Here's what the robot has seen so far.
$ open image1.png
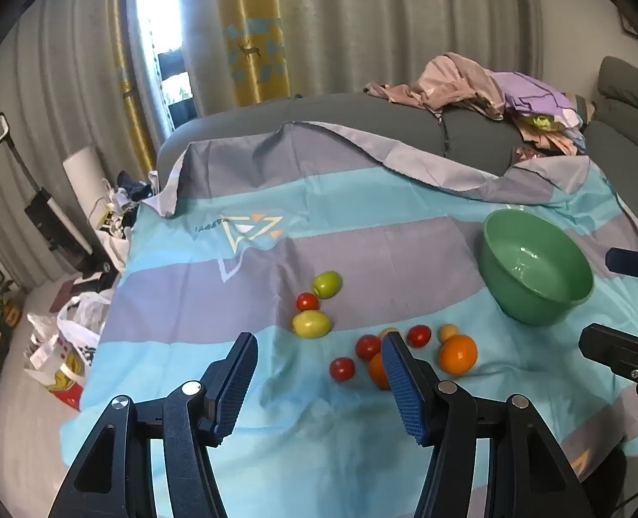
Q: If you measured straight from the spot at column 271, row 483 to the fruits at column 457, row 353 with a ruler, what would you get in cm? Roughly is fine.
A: That's roughly 23 cm.
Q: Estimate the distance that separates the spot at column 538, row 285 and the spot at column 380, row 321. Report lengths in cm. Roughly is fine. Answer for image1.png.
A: ~28 cm
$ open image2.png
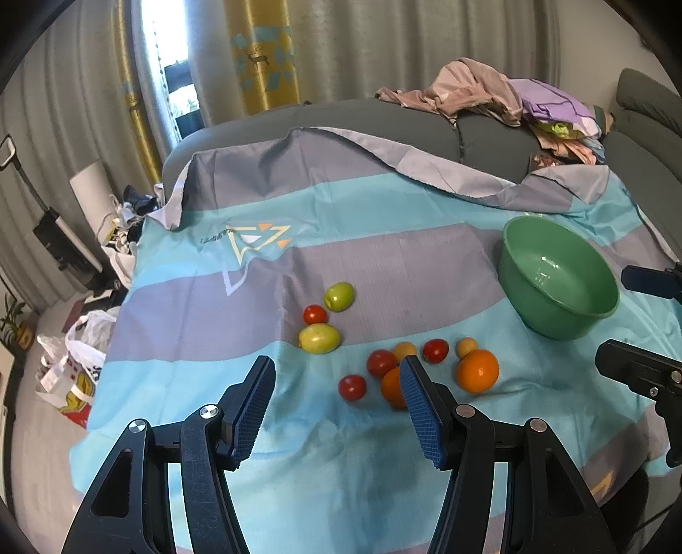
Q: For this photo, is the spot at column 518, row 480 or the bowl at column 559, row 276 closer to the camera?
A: The spot at column 518, row 480.
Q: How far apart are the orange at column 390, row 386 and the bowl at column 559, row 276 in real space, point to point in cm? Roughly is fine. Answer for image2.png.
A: roughly 35 cm
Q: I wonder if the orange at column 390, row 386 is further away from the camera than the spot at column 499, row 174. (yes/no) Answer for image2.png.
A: No.
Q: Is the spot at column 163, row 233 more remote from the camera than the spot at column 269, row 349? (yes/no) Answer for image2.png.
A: Yes.
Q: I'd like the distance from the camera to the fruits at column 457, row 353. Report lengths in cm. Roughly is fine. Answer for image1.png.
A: Its depth is about 23 cm.
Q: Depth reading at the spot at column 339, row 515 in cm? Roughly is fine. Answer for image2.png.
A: Roughly 17 cm from the viewpoint.
